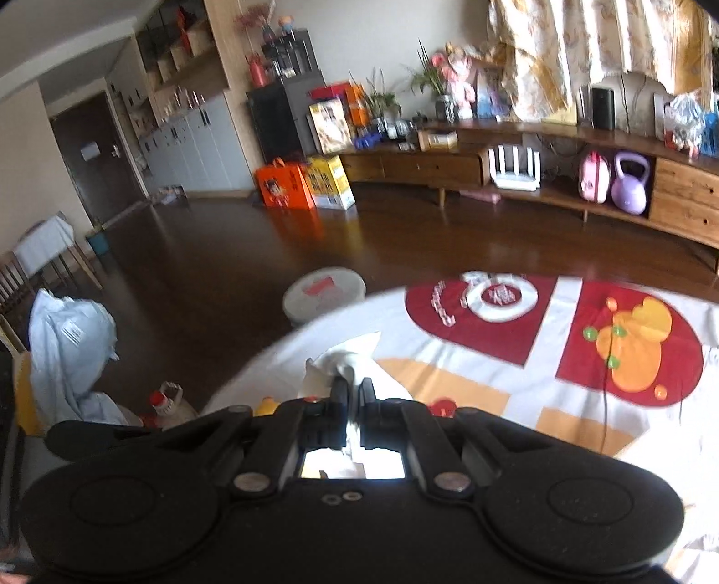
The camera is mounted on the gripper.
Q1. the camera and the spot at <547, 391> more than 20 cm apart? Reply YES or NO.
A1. YES

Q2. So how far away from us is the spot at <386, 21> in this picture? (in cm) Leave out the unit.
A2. 152.3

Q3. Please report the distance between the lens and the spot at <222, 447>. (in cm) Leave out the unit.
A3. 6.6

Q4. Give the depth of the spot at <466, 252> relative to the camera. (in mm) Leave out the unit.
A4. 1451

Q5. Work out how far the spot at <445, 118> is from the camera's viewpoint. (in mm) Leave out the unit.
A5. 1565

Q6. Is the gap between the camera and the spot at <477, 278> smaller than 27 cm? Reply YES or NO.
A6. NO

